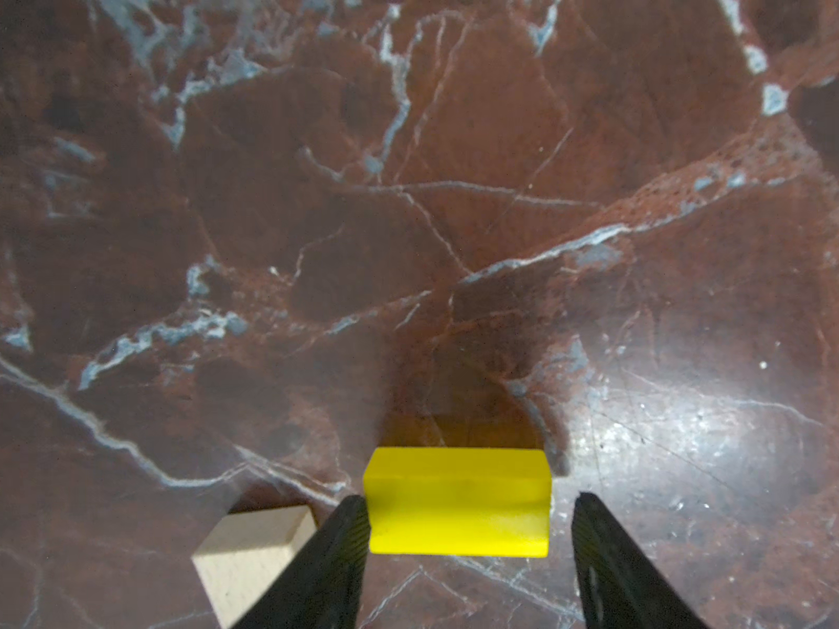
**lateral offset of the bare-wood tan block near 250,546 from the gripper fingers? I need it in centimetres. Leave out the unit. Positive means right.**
-6.1

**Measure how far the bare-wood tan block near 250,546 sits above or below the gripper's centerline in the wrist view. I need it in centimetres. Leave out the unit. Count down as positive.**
+1.0

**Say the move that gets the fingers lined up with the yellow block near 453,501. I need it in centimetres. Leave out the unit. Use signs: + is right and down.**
-0.5, -0.5

